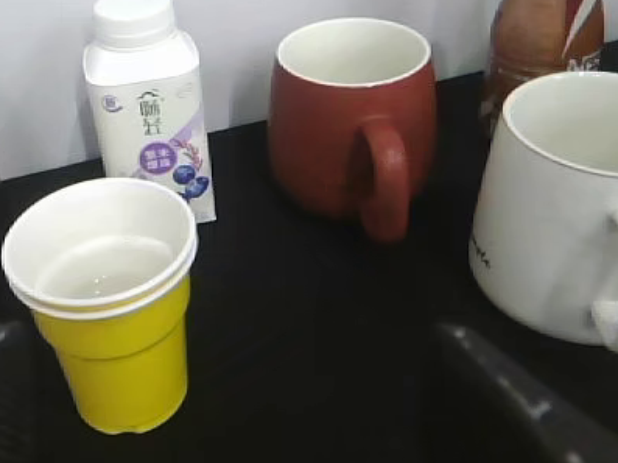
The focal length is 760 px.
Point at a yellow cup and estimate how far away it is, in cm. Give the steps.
Pixel: (98, 256)
Edges: (67, 187), (182, 400)
Apparent size = √((182 - 67)² + (400 - 187)²) = 242 px
Real size ≈ 9.7 cm
Depth = focal length × real size / apparent size = 760 × 9.7 / 242 = 30.5 cm
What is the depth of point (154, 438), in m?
0.298
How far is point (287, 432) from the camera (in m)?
0.294
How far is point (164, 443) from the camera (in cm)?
29.6
